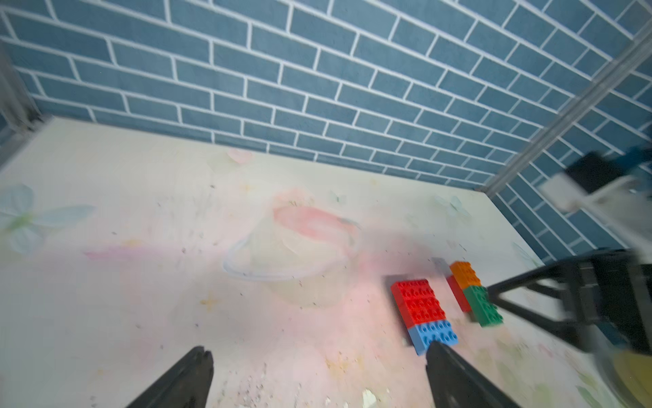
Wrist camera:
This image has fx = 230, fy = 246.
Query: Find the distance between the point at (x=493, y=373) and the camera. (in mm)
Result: roughly 357 mm
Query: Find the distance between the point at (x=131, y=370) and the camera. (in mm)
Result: roughly 231 mm
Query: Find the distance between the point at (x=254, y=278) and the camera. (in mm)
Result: roughly 331 mm
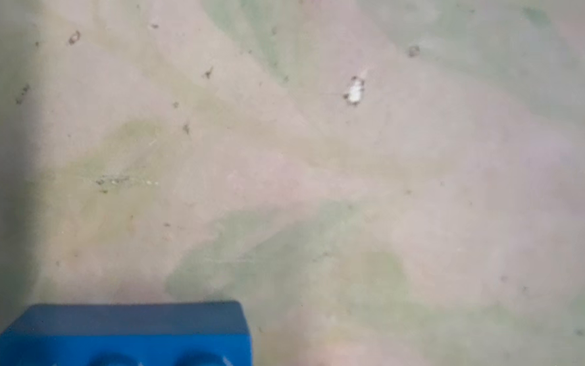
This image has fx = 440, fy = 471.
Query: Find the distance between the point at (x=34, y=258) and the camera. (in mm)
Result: roughly 85 mm
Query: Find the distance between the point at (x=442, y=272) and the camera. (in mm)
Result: roughly 104 mm
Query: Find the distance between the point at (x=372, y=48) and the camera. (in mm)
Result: roughly 99 mm
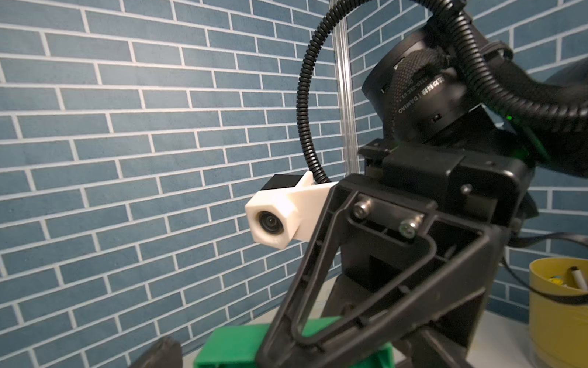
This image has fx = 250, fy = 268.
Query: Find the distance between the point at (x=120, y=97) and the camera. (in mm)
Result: roughly 488 mm
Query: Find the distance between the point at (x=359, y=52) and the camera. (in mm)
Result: roughly 751 mm
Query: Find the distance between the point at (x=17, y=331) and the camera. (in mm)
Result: roughly 410 mm
